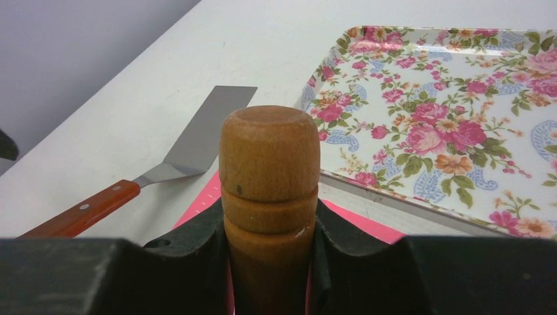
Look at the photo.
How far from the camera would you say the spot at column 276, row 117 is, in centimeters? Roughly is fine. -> Looks like 8 centimeters.
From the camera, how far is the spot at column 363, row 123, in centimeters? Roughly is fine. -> It's 28 centimeters away.
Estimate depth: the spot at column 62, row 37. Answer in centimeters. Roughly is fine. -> Maybe 49 centimeters.
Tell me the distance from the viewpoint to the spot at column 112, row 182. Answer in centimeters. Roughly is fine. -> 35 centimeters, roughly.
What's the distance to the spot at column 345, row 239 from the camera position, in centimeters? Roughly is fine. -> 8 centimeters.
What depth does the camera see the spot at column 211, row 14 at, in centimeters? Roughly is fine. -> Depth: 56 centimeters.
